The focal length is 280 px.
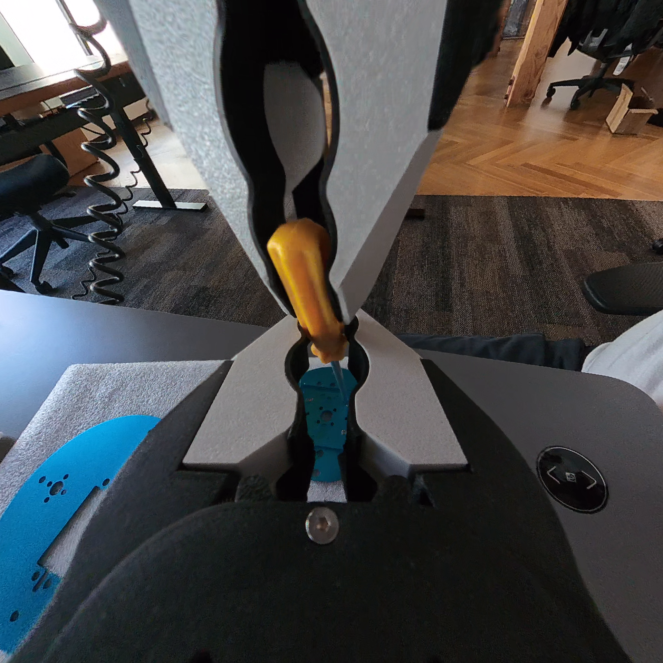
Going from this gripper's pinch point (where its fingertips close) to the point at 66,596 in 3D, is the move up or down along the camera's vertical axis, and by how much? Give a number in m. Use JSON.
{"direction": "down", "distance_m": 0.058}

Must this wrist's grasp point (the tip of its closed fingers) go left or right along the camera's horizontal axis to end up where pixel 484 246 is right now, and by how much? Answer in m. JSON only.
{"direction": "right", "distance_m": 0.766}

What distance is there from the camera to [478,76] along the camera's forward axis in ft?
10.993

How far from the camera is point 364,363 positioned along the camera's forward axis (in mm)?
97

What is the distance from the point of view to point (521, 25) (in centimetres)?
447.1

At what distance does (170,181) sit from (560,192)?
272.9cm

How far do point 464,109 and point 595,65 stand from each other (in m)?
1.764

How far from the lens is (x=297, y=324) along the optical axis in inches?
4.52

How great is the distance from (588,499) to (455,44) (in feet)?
0.713

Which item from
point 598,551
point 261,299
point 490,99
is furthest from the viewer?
point 490,99

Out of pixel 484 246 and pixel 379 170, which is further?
pixel 484 246

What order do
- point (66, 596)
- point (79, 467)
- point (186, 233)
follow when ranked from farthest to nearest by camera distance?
point (186, 233) → point (79, 467) → point (66, 596)

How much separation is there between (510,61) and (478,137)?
8.646ft

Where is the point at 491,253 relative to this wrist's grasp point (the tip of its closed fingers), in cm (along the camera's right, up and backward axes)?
(77.9, 36.5, -120.3)

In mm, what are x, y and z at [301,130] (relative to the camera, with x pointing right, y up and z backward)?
(-10, 68, -93)

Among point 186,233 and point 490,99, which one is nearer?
point 186,233

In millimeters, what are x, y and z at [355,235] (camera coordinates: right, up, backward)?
(6, 25, -72)

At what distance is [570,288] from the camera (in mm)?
1176

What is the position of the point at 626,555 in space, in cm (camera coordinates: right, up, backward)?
(14.9, -11.3, -14.0)

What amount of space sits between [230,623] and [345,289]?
74 mm

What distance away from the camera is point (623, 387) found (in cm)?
19.2

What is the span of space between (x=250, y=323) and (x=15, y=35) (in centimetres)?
381.8

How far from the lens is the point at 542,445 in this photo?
6.88 inches

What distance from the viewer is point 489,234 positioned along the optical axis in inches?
57.20

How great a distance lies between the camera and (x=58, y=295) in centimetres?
145.4

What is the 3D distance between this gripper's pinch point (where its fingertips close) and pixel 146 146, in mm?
3709

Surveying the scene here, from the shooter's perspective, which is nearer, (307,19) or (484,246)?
(307,19)
